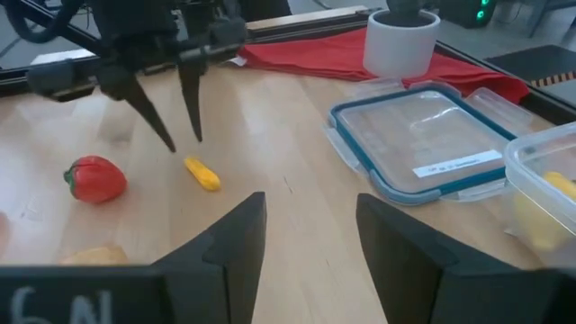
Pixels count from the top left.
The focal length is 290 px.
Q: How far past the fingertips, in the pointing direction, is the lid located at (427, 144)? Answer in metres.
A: 0.206
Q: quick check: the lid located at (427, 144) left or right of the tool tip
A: right
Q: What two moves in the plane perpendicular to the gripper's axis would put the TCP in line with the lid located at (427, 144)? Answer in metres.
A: right 0.139, down 0.038
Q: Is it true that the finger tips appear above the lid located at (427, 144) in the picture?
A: no
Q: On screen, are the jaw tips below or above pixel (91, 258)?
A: above
